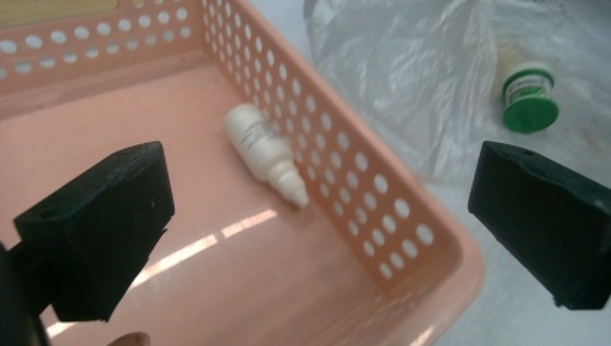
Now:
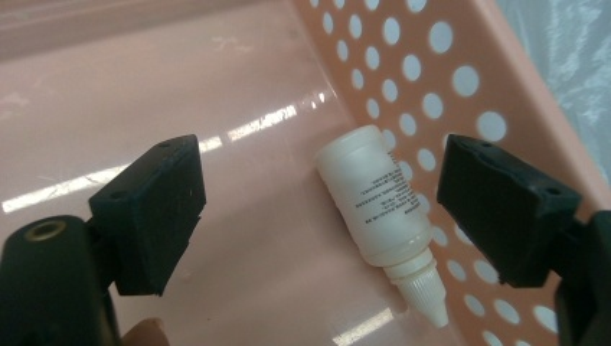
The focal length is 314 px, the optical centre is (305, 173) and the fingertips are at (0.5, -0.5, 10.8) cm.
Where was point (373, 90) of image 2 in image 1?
[253, 90]
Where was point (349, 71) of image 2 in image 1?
[243, 87]
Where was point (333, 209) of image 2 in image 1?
[237, 157]
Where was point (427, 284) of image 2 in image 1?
[288, 178]
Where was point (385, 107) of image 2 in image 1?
[258, 95]
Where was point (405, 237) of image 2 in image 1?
[269, 151]
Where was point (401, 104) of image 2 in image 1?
[261, 88]
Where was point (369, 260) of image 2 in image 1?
[258, 176]
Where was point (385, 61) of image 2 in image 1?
[251, 70]
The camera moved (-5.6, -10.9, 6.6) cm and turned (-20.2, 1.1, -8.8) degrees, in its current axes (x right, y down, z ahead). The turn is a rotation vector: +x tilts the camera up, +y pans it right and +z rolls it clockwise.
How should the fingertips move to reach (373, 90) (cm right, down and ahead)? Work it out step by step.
Match in image 1: (253, 90)
Lens distortion: small
Corrected for the turn = (253, 90) rotated by (20.2, -1.1, 8.8) degrees = (262, -57)
Shift in y = -57 - 90 = -147 px
Pixels from centre = -57 - 173 = -230 px
Depth = (focal length * move down - pixels from centre * move ahead) / shift = (314 * (-10.9) - (-230) * 6.6) / (-147) = (-3422.6 - (-1518)) / (-147) = -1904.6 / (-147) = 13.0 cm
Right of the camera = (x - centre x) * depth / focal length = (373 - 305) * 13.0 / 314 = 2.8 cm
Down from the camera = (y - centre y) * depth / focal length = (90 - 173) * 13.0 / 314 = -3.4 cm
From the fingertips = (right, down, depth) - fingertips = (2.8, -3.4, 13.0) - (0.5, -0.5, 10.8) = (2.3, -2.9, 2.2) cm
Would the fingertips close on that exact spot? no
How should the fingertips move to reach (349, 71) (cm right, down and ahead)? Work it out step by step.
Match in image 1: (243, 87)
Lens distortion: small
Corrected for the turn = (243, 87) rotated by (20.2, -1.1, 8.8) degrees = (250, -63)
Shift in y = -63 - 71 = -134 px
Pixels from centre = -63 - 173 = -236 px
Depth = (focal length * move down - pixels from centre * move ahead) / shift = (314 * (-10.9) - (-236) * 6.6) / (-134) = (-3422.6 - (-1557.6)) / (-134) = -1865 / (-134) = 13.9 cm
Right of the camera = (x - centre x) * depth / focal length = (349 - 305) * 13.9 / 314 = 1.9 cm
Down from the camera = (y - centre y) * depth / focal length = (71 - 173) * 13.9 / 314 = -4.5 cm
From the fingertips = (right, down, depth) - fingertips = (1.9, -4.5, 13.9) - (0.5, -0.5, 10.8) = (1.4, -4.0, 3.1) cm
Would the fingertips close on that exact spot? no
